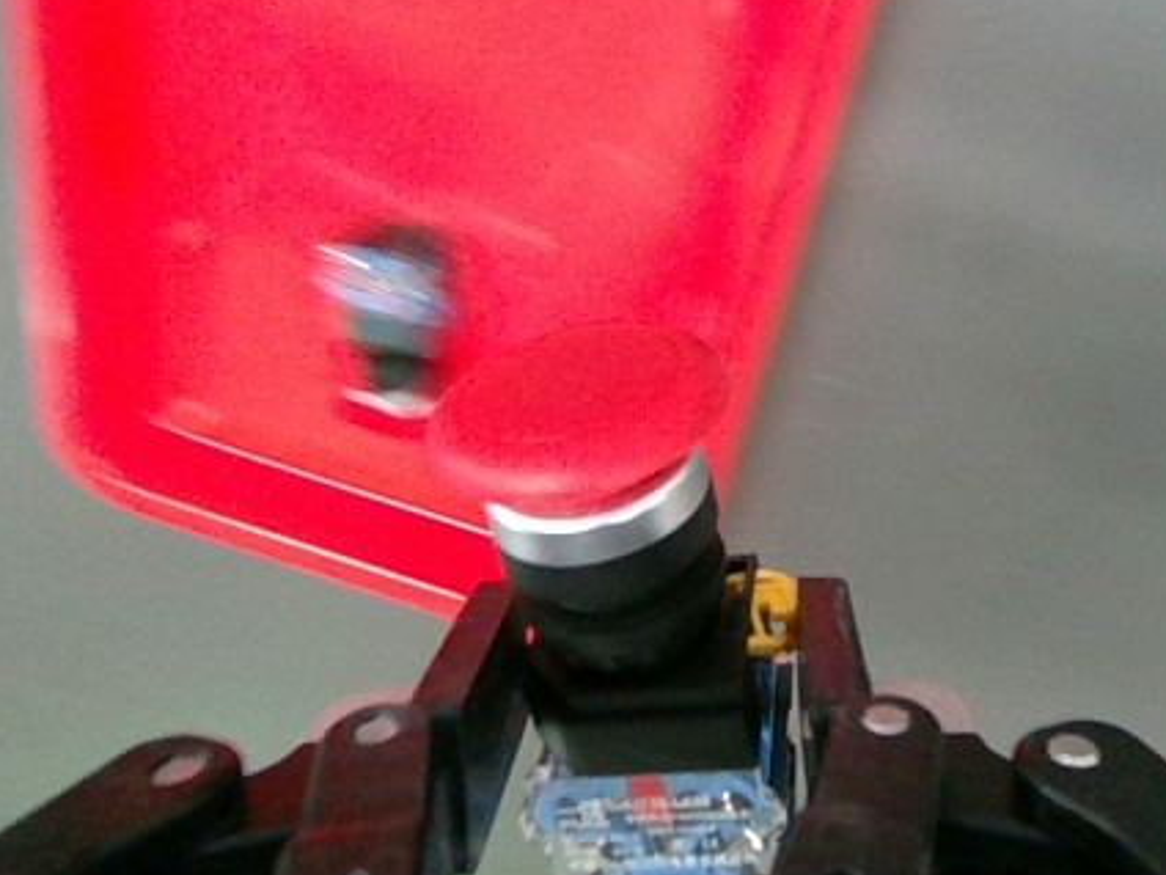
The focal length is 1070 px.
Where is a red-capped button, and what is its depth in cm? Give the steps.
Position in the image: (584, 414)
Edges: (430, 469), (725, 371)
Apparent span = √((725 − 430)² + (469 − 371)²) = 311 px
Actual span ≈ 3.8 cm
Distance from the camera = focal length × actual span ÷ apparent span = 1070 × 3.8 ÷ 311 = 13.1 cm
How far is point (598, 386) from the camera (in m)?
0.134
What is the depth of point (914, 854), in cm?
8.8
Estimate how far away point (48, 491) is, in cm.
49.1
